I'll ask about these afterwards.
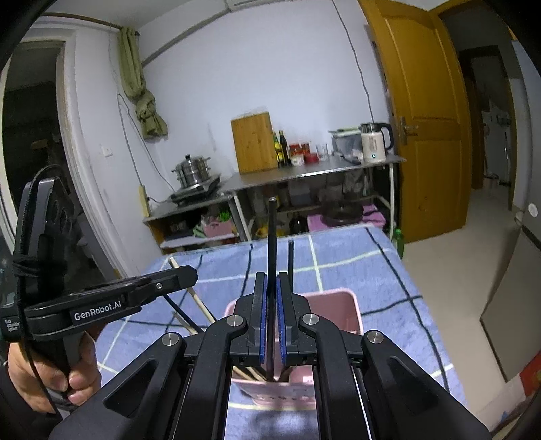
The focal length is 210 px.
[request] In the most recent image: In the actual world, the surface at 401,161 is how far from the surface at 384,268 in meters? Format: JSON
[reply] {"value_m": 0.97}
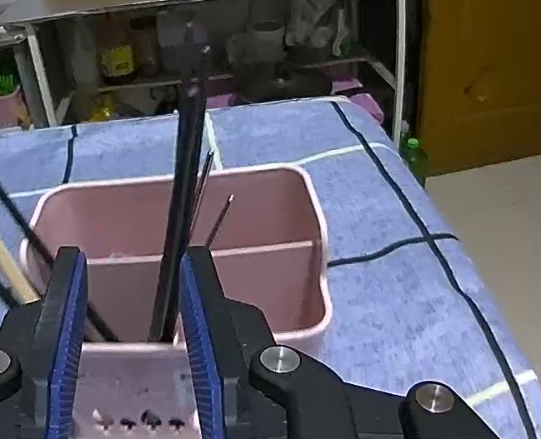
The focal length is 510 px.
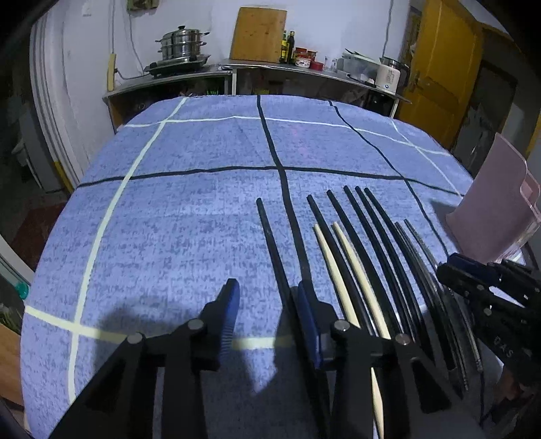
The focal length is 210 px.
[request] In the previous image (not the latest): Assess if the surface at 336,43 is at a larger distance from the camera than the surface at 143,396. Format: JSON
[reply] {"value": true}
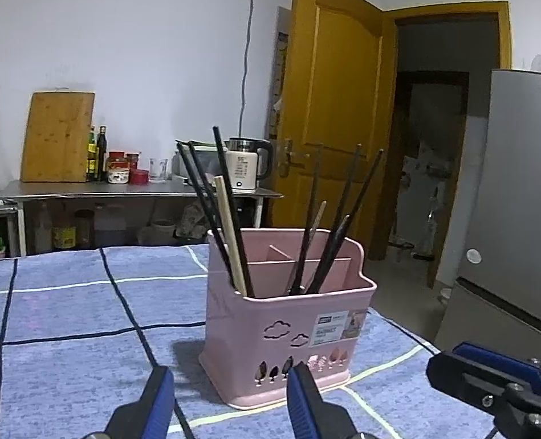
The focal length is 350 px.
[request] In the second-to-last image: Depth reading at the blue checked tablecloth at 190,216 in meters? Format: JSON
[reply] {"value_m": 0.15}
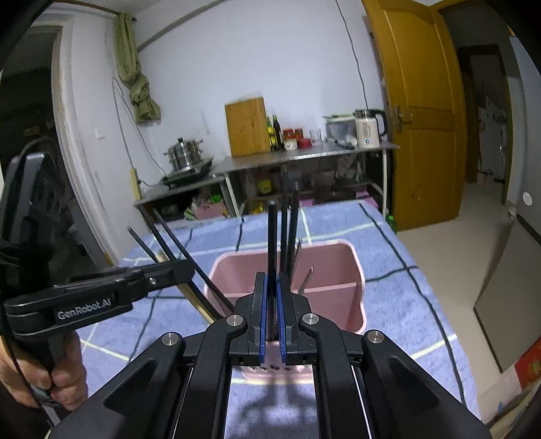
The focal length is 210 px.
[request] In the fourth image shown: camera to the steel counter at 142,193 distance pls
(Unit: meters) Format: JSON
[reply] {"value_m": 1.25}
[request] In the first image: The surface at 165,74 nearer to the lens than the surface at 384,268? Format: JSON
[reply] {"value": false}
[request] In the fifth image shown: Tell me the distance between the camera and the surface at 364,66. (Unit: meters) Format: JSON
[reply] {"value_m": 1.19}
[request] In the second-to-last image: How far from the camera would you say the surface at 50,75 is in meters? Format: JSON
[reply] {"value_m": 1.32}
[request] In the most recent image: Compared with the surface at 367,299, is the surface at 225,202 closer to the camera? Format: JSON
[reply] {"value": false}
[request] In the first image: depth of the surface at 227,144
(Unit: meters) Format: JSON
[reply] {"value_m": 1.54}
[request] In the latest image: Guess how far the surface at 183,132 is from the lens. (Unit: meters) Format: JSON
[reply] {"value_m": 1.52}
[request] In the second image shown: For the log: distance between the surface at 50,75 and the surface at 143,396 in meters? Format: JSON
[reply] {"value_m": 1.25}
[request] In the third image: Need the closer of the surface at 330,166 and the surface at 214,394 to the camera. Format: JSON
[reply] {"value": "surface at 214,394"}
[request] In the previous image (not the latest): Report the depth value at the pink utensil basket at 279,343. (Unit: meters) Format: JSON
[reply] {"value_m": 0.28}
